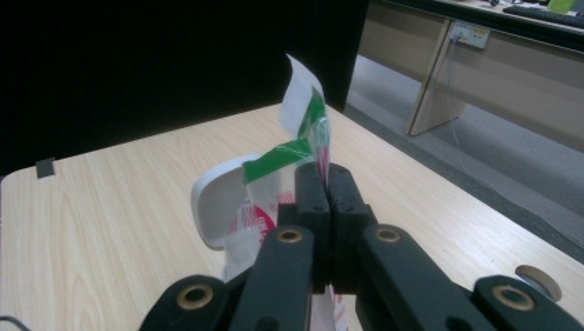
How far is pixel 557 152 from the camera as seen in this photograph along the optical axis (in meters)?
1.986

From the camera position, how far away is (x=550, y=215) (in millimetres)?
1520

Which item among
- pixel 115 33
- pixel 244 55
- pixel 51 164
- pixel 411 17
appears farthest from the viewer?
pixel 411 17

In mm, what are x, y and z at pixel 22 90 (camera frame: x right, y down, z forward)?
(-575, -160, 636)

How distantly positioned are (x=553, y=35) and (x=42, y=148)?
1792mm

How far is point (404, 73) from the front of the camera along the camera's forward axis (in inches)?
71.55

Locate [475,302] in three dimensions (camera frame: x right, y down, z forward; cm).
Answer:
(3.5, 2.6, 5.7)

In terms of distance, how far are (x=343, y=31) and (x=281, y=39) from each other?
0.388 metres

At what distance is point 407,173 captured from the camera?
534 millimetres

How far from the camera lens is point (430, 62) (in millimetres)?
1651

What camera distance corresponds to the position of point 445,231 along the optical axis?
1.412 feet

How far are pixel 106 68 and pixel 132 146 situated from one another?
0.331m

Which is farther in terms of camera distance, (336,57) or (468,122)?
(468,122)

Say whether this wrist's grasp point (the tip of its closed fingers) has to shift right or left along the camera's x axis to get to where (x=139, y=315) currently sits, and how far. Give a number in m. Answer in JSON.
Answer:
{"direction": "left", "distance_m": 0.163}

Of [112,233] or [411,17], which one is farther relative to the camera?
[411,17]

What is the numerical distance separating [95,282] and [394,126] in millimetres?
2021

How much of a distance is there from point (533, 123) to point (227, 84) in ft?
4.929

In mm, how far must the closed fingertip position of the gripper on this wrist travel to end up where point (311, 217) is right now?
34

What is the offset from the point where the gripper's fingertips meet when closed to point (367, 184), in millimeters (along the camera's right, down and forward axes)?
(117, 25, 389)

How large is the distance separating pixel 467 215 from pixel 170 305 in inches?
19.89

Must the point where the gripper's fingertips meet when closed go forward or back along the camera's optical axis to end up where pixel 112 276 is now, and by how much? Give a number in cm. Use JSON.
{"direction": "forward", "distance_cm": 22.1}

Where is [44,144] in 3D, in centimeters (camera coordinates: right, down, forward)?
(-59.0, -5.1, 71.0)

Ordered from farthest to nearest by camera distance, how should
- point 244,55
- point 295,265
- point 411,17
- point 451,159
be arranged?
point 451,159
point 411,17
point 244,55
point 295,265

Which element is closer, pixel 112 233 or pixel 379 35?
pixel 112 233

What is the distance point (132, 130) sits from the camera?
2.745 ft

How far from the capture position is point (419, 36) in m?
1.655

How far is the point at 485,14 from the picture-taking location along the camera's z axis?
4.436 feet
